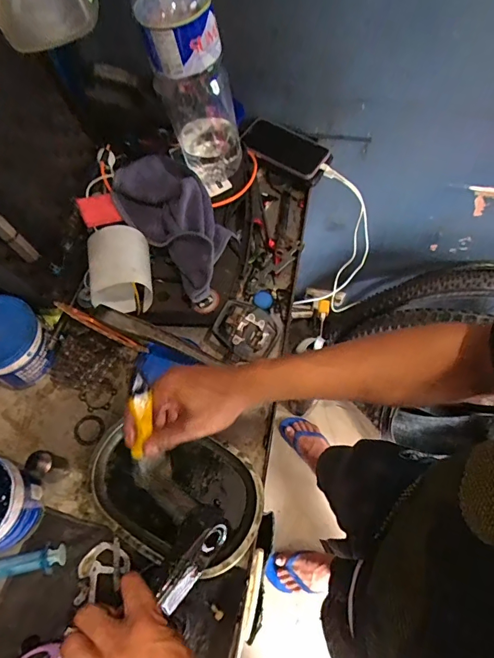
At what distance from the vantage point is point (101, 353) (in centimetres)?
60.7

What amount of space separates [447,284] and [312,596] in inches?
35.96

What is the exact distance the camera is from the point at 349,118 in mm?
748

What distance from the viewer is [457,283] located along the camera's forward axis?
0.975 meters

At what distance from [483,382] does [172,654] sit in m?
0.360

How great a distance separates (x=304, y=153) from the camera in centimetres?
79.0

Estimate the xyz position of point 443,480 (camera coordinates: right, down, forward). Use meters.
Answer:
(0.179, 0.139, 0.377)

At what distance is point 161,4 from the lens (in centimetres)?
48.3

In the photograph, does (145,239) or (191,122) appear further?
(191,122)

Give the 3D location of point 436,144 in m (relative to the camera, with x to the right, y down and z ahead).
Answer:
(0.345, -0.336, 0.754)

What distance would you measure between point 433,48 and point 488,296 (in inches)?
25.04

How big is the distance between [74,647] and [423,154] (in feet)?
2.898

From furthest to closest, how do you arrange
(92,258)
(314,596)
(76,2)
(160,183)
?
(314,596), (160,183), (92,258), (76,2)

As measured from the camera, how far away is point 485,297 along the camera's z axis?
0.988 metres

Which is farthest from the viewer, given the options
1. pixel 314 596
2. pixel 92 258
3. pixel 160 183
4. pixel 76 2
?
pixel 314 596

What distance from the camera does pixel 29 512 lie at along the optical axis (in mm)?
499

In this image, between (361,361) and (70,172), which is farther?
(70,172)

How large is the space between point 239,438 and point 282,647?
35.91 inches

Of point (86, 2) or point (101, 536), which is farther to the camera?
point (101, 536)

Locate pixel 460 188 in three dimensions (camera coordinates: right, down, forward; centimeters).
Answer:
(43.3, -28.6, 83.8)

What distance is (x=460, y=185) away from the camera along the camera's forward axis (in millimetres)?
831

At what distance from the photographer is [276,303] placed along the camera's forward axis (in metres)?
0.641

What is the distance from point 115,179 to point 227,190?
0.592ft
